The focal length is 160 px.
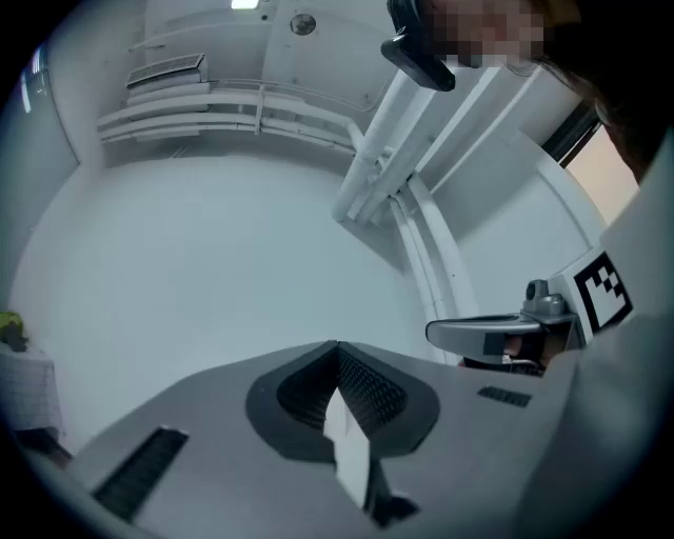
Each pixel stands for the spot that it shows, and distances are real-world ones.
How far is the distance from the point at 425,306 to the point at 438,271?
37.6cm

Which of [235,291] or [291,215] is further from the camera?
[291,215]

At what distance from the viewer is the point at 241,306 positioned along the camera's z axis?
28.19 inches

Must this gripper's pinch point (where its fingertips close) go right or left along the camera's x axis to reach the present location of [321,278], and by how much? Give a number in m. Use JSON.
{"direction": "left", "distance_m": 0.100}

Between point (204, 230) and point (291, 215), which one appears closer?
point (204, 230)

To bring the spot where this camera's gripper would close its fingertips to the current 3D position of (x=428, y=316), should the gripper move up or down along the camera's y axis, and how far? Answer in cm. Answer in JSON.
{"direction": "down", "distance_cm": 18.1}

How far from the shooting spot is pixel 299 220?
1.100 metres

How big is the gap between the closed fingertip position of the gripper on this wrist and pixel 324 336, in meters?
0.758

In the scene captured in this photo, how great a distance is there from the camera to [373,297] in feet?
3.373

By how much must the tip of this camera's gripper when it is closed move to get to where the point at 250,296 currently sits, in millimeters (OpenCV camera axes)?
(-456, 86, 645)

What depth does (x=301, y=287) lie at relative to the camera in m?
0.881

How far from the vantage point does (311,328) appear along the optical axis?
0.794 meters

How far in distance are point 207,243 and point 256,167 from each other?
885 millimetres

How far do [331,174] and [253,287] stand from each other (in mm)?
1414

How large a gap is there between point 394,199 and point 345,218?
421 mm

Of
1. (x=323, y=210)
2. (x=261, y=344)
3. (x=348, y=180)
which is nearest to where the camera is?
(x=261, y=344)

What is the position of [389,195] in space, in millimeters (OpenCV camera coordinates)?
(382, -545, 1070)

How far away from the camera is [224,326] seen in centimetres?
64.3

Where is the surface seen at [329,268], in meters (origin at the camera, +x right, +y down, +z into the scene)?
(-0.050, -0.003, 1.004)

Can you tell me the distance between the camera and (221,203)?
3.036ft

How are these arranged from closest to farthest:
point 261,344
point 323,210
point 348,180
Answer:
point 261,344, point 348,180, point 323,210

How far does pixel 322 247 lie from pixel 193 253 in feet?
2.630

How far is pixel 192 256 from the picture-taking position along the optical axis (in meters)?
0.713

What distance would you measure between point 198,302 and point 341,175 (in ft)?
5.683

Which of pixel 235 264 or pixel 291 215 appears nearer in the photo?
pixel 235 264

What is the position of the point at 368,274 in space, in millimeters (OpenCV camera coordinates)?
(218, 33, 1099)

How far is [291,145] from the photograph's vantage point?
1.584 meters
